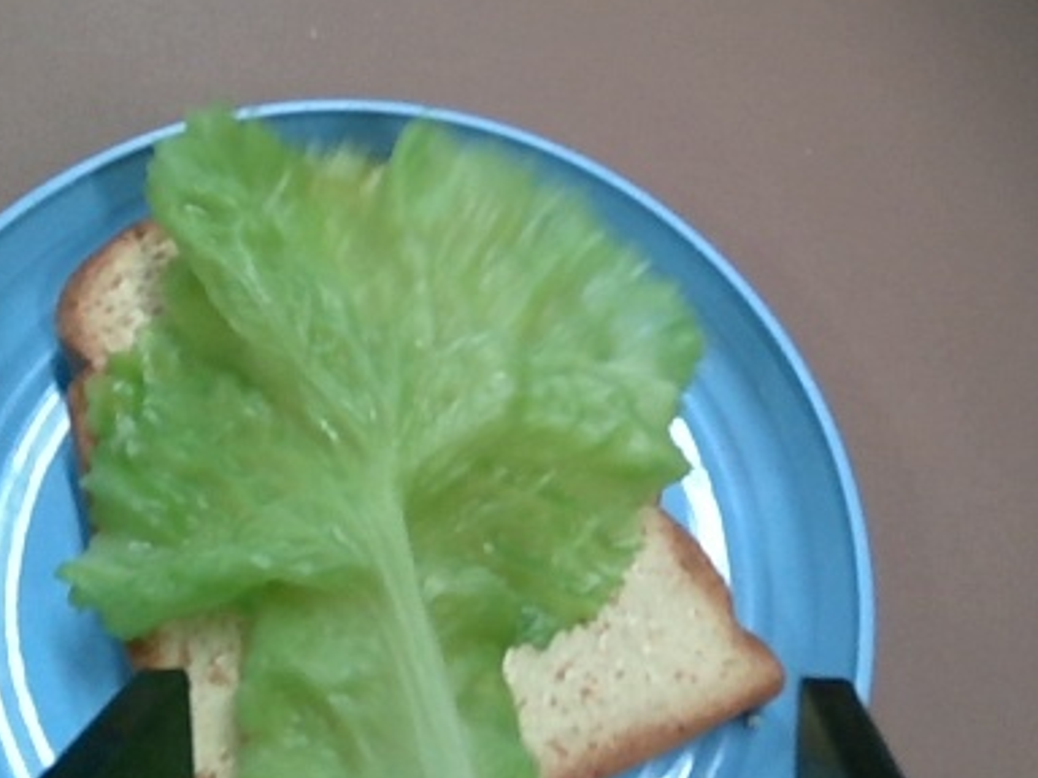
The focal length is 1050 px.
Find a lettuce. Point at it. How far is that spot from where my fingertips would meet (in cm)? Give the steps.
Where the fingertips would meet: at (502, 701), depth ≈ 16.4 cm
Lettuce: at (382, 436), depth ≈ 18.8 cm
Ahead = object depth - fingertip depth = 18.8 - 16.4 = 2.4 cm
Right of the fingertips ≈ -2.3 cm
Down from the fingertips ≈ -3.9 cm
Total distance = √(ahead² + right² + down²) = √(2.4² + (-2.3)² + (-3.9)²) = 5.1 cm
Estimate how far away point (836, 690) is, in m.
0.14
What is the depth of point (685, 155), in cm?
30.3
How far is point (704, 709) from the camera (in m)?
0.20
